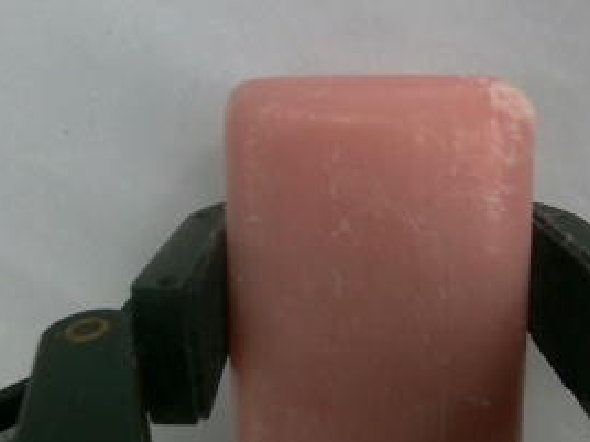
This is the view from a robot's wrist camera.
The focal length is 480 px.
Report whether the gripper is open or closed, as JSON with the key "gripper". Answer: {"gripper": "closed around an object"}
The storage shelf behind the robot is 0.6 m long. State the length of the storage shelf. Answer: 0.6 m
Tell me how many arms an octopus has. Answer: Eight arms
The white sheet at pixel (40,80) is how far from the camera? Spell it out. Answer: eleven centimetres
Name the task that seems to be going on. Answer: Gripping a pink block
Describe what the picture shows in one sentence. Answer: A scuffed pink block with rounded corners sits between two dark gripper fingers, against a pale grey-white surface.
